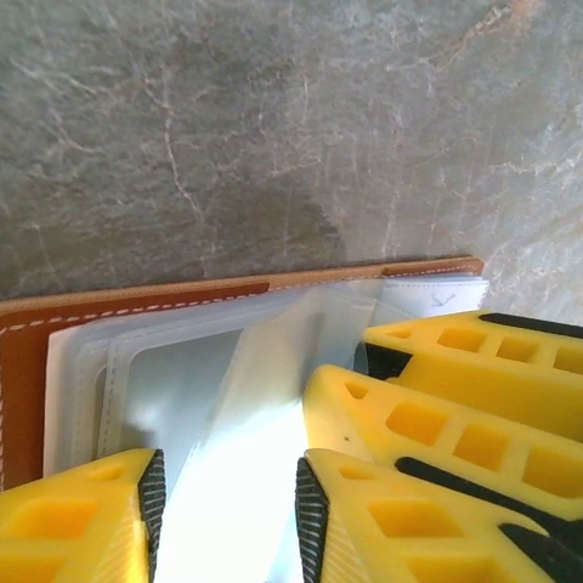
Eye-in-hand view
> how far ahead of the gripper tips is the greyish rectangle at (175, 395) along its axis
Give it in m. Digits only.
0.012
> is the greyish rectangle at (175, 395) more right than the gripper fingers
(Y/N)
N
> wrist view, how much up or down to line the jaws with the greyish rectangle at (175, 395)? Give it in m.
up: 0.009
